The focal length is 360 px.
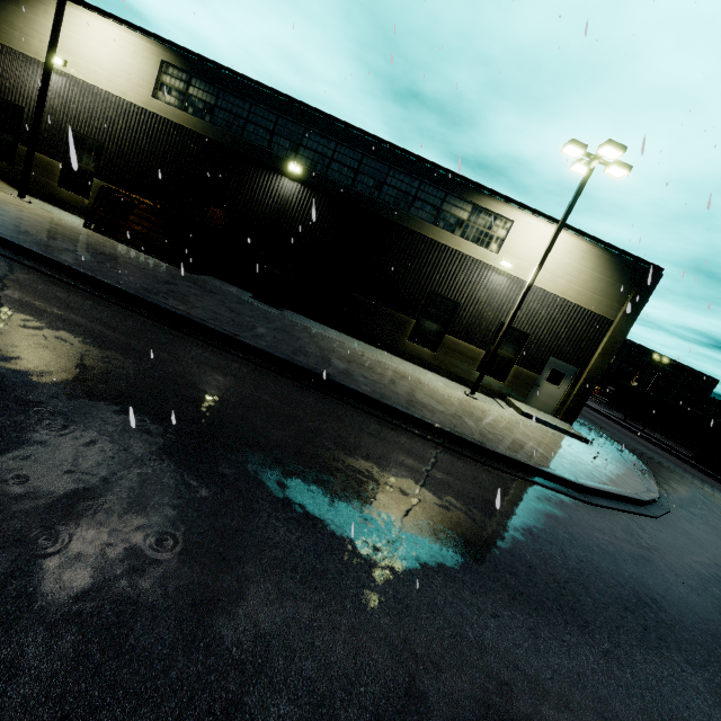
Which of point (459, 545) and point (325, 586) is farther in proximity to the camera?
point (459, 545)

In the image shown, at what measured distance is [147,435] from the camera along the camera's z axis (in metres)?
4.23

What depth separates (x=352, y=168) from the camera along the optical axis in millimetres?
15367

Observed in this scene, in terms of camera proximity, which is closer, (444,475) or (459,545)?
(459,545)

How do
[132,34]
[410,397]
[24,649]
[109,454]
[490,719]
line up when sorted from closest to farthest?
[24,649] → [490,719] → [109,454] → [410,397] → [132,34]

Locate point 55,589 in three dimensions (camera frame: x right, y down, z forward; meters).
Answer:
(-2.02, 1.52, 2.39)

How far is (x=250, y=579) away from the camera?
3045 mm

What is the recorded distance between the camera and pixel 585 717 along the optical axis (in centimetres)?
320

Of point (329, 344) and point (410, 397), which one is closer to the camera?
point (410, 397)

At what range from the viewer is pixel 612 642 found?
432cm

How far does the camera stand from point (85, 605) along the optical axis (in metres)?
2.37

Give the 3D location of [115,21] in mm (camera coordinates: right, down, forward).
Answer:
(-9893, -13668, 14555)

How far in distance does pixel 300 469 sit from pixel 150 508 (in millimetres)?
1944

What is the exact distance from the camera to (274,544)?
11.5ft

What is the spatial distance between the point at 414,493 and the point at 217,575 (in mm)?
3328

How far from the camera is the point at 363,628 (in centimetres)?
308

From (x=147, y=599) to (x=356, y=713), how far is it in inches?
65.0

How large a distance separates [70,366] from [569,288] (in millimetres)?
17307

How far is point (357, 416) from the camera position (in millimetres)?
7668

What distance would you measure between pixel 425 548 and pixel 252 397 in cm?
372

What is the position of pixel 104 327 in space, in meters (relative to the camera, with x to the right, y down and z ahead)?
(-4.64, -0.60, 6.53)

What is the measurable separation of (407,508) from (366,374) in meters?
5.42

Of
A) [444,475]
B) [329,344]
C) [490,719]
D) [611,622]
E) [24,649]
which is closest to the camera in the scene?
[24,649]
